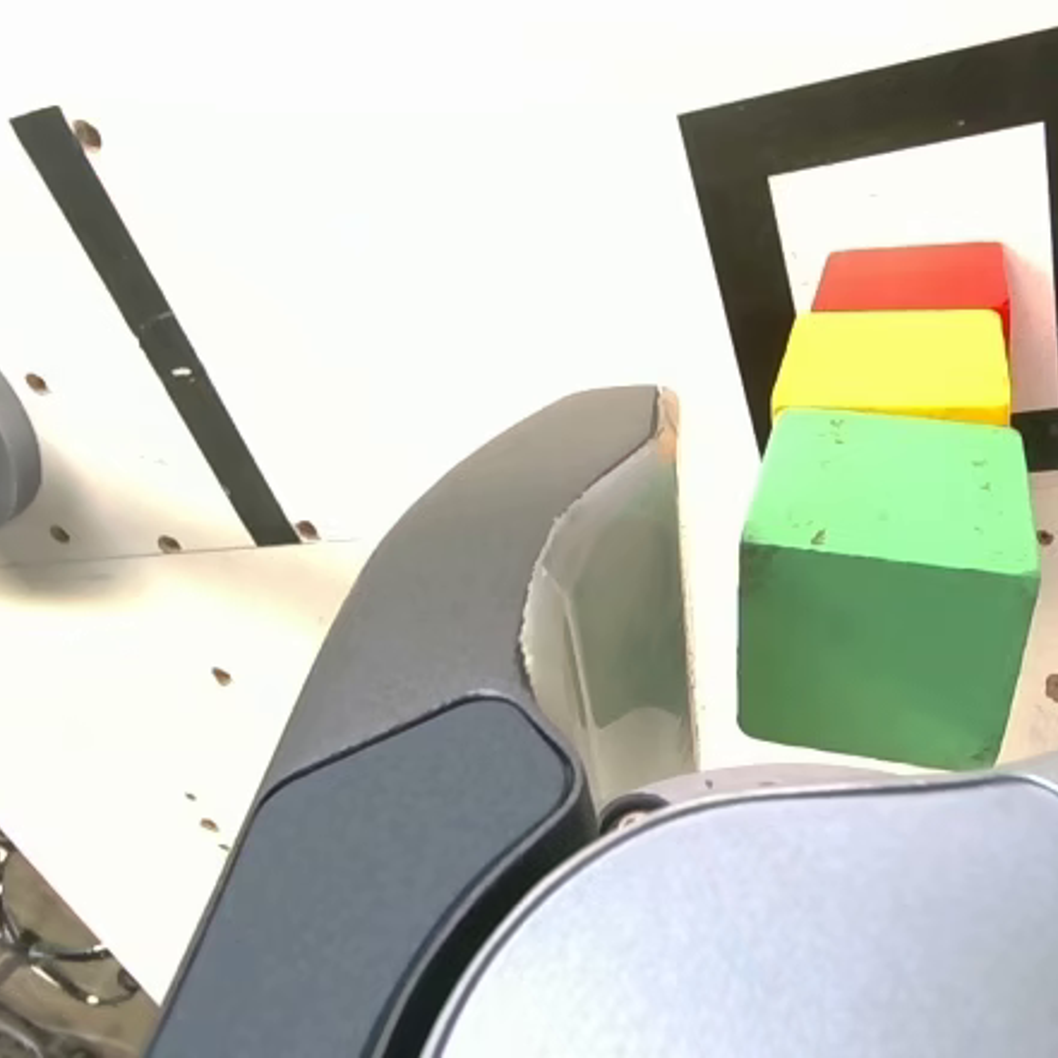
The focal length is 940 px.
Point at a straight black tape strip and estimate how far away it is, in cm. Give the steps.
Position in the image: (149, 325)
Edge pixels: (33, 114), (279, 542)
Apparent size = sqrt((279 - 33)^2 + (542 - 114)^2) = 494 px
True size ≈ 14.8 cm
Distance = focal length * true size / apparent size = 940 * 14.8 / 494 = 28.2 cm
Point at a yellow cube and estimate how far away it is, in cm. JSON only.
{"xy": [898, 363], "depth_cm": 16.6}
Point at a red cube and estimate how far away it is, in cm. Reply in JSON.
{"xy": [920, 281], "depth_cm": 20.2}
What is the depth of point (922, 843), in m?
0.057
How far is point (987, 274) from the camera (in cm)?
19.9
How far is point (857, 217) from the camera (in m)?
0.221
